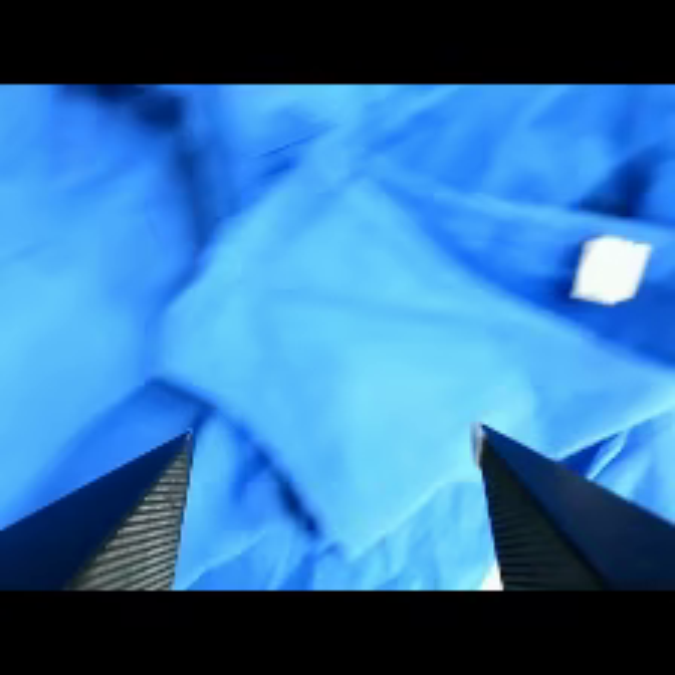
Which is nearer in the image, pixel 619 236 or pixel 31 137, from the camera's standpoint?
pixel 31 137

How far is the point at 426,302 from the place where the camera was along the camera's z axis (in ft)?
1.015

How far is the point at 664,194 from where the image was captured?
0.346 meters

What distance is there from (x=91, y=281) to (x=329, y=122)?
0.355 feet

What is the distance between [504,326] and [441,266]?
4.1 centimetres

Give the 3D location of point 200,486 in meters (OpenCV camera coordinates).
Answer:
(-0.047, 0.058, 0.301)

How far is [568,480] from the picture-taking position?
0.320ft

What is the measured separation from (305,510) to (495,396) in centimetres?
10.0

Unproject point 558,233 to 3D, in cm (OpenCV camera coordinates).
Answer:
(11.1, -5.2, 32.7)

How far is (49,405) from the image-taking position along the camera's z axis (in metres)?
0.278

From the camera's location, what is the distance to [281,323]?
0.293 metres

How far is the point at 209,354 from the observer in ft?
0.945

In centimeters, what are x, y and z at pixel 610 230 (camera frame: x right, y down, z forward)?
(13.6, -5.5, 33.4)

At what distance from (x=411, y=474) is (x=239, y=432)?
0.265 ft

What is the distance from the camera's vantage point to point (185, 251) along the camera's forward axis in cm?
27.3

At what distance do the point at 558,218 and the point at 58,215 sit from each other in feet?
0.694

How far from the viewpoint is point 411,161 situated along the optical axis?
0.296 m

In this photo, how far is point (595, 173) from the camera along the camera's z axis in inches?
13.00
